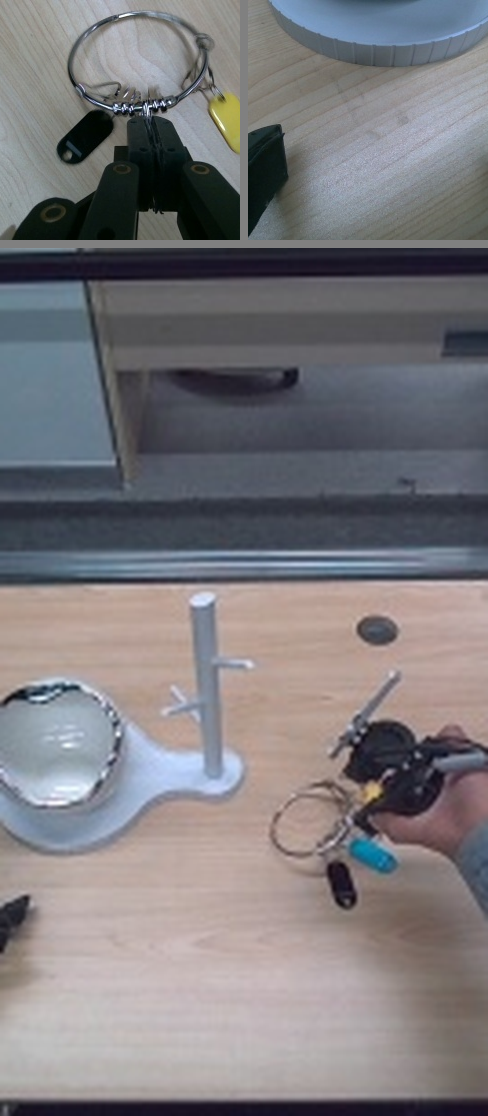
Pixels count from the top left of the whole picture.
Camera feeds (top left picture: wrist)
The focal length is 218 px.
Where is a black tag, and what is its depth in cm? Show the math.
Position in the image: (84, 136)
Endpoints: (62, 160), (108, 114)
Apparent span = sqrt((108 - 62)**2 + (160 - 114)**2) = 65 px
Physical span ~ 4.7 cm
Distance = focal length * physical span / apparent span = 218 * 4.7 / 65 = 15.8 cm
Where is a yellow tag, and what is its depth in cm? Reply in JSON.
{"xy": [234, 122], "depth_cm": 15.5}
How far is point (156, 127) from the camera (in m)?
0.105
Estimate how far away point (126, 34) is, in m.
0.159
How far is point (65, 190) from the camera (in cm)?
15.7
